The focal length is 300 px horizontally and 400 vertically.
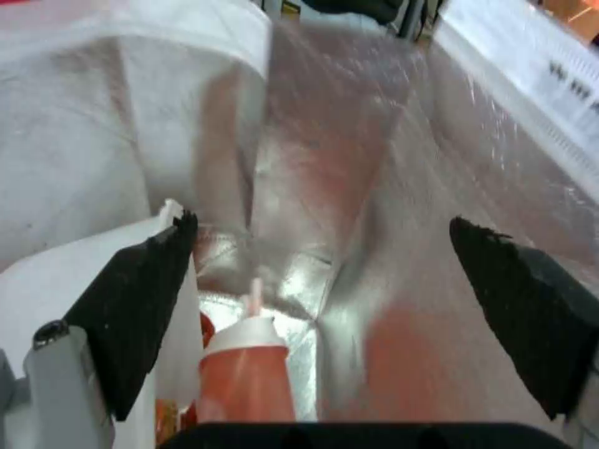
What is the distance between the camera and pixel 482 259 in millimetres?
105

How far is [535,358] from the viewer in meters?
0.085

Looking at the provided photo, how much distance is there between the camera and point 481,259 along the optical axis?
0.349 ft
